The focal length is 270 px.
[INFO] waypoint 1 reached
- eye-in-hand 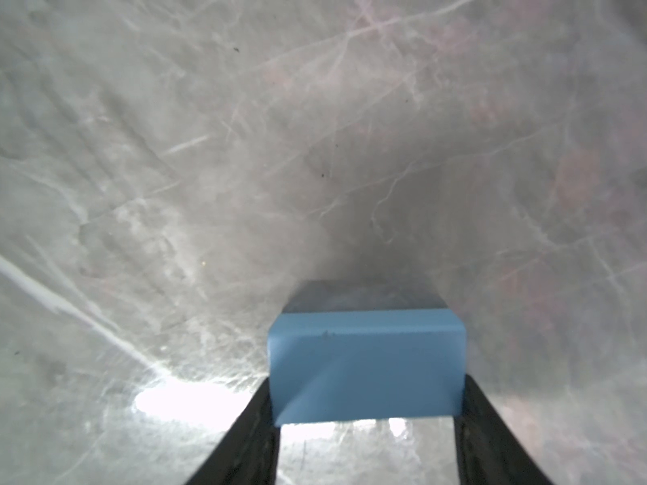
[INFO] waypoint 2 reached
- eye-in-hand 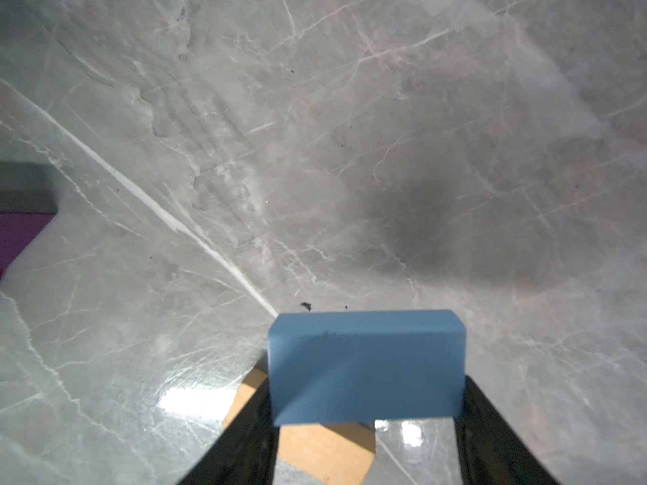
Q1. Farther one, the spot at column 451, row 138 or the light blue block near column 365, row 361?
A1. The spot at column 451, row 138

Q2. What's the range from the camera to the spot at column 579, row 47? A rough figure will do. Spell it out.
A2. One hundred twenty-five millimetres

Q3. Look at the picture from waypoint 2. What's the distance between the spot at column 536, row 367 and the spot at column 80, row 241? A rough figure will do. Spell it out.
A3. Two hundred fifty-six millimetres

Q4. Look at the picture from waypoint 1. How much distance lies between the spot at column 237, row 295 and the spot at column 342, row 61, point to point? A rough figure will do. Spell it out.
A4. Eighty millimetres

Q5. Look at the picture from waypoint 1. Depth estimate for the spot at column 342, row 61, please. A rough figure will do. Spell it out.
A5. Eighty-six millimetres

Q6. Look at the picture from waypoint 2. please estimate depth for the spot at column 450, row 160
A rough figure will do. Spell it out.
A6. One hundred thirty-six millimetres

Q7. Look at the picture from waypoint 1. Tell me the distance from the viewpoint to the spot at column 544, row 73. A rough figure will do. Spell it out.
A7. Eighty-three millimetres

